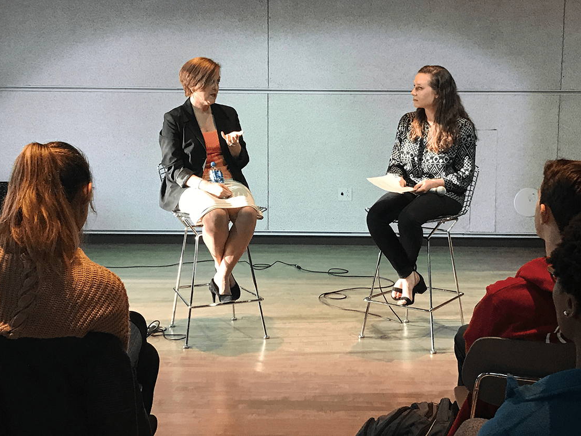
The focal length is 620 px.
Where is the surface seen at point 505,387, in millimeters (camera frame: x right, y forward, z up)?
(522, 1511, -411)

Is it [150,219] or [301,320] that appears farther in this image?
[150,219]

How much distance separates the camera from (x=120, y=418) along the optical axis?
50.8 inches

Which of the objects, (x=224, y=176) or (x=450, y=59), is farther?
(x=450, y=59)

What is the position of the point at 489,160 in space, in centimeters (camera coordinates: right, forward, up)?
(182, 568, 52)

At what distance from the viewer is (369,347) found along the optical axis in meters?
3.14

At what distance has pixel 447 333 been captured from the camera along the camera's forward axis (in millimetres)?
3367

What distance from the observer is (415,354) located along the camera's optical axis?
10.0 feet

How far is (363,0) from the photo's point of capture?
5590 millimetres

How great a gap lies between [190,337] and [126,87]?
125 inches

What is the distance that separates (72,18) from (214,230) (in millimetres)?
3466

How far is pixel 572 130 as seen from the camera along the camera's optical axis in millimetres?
5615

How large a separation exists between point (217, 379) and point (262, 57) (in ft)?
12.0

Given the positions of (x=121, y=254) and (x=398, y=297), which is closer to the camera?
(x=398, y=297)

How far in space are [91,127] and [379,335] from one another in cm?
365

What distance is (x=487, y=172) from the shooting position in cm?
569

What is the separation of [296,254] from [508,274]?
70.6 inches

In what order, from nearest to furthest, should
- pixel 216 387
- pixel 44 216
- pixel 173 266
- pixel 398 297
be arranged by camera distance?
pixel 44 216 → pixel 216 387 → pixel 398 297 → pixel 173 266

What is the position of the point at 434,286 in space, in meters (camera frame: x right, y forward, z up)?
(1.01, 4.37, -0.48)

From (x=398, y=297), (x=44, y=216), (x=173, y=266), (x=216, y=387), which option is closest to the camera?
(x=44, y=216)

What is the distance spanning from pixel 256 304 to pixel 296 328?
1.87 feet

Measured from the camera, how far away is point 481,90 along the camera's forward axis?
18.4 feet

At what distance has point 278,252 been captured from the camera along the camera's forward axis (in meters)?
5.59
